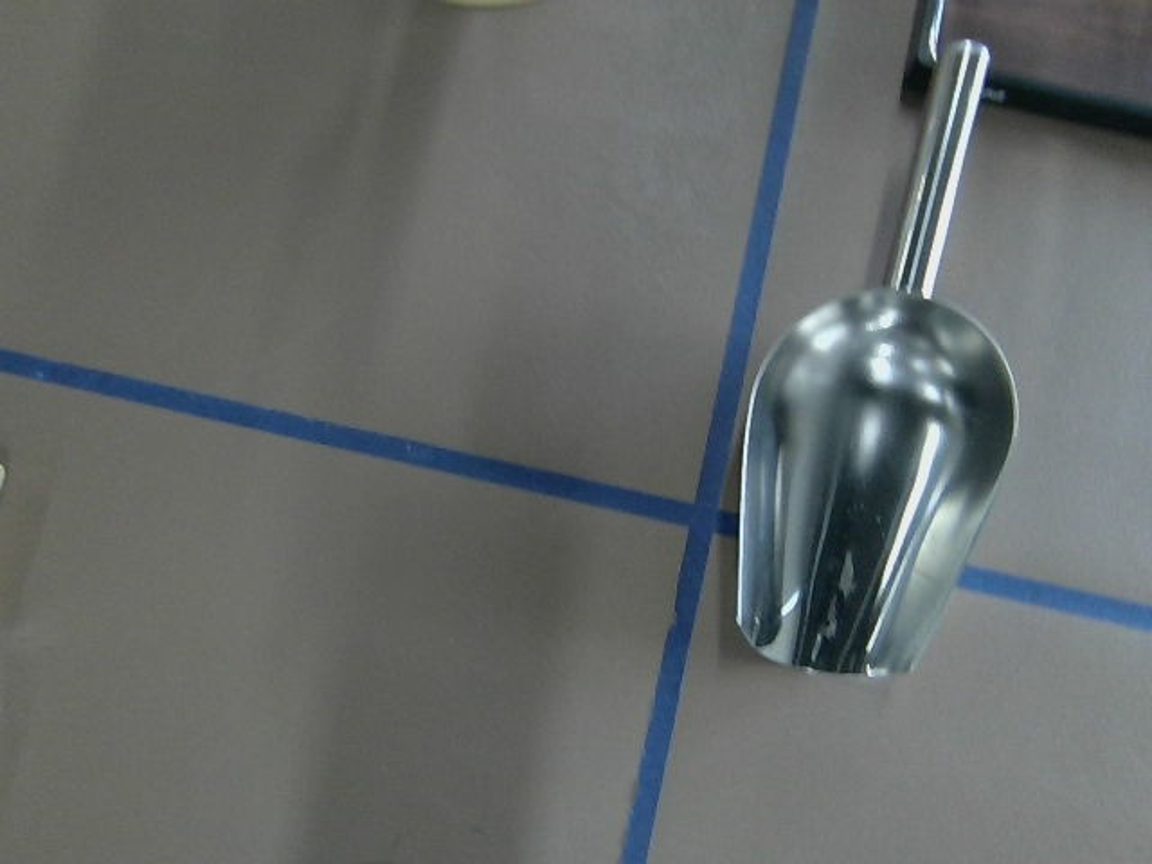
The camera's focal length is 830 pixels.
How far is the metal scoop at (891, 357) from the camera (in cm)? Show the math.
Real size ≈ 8.3 cm
Opposite edges: (797, 324), (1015, 402)
Size in the image = √((1015 - 797)² + (402 - 324)²) = 232 px
Depth = focal length × real size / size in the image = 830 × 8.3 / 232 = 29.7 cm
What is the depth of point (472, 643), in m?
0.34
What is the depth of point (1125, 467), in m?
0.34
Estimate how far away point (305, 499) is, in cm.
34.6
